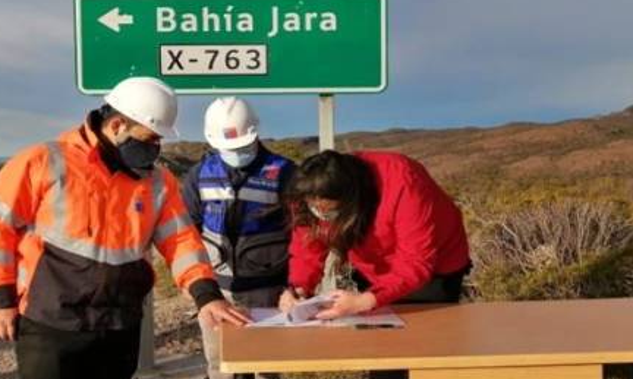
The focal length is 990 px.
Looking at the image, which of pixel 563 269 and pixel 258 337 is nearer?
pixel 258 337

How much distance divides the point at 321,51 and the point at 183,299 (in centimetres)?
536

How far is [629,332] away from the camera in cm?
365

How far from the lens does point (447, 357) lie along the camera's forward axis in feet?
10.5

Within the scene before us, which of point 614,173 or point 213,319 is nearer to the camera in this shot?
point 213,319

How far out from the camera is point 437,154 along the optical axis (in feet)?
229

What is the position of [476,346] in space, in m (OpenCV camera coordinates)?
(0.55, 0.54, 3.40)

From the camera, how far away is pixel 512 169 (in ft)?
158

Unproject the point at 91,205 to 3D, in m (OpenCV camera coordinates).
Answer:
(-0.81, 0.06, 3.53)

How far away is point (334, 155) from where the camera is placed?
13.0ft

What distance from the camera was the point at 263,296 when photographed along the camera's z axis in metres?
4.80

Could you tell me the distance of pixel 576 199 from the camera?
9900 millimetres

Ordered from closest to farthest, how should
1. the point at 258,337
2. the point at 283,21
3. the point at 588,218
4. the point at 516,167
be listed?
the point at 258,337 < the point at 283,21 < the point at 588,218 < the point at 516,167

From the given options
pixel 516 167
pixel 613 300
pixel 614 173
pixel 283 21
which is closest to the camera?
pixel 613 300

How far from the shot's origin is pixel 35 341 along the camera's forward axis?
3576 millimetres

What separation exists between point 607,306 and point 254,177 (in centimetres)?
173

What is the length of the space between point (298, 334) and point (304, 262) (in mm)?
733

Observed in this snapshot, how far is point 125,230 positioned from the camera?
3.61m

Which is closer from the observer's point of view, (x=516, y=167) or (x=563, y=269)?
(x=563, y=269)

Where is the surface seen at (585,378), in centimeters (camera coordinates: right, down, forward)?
(92, 65, 339)

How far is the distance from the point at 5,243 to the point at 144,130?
64 cm

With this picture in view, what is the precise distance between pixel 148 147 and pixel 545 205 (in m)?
6.46

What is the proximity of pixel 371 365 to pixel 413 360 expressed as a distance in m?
0.16
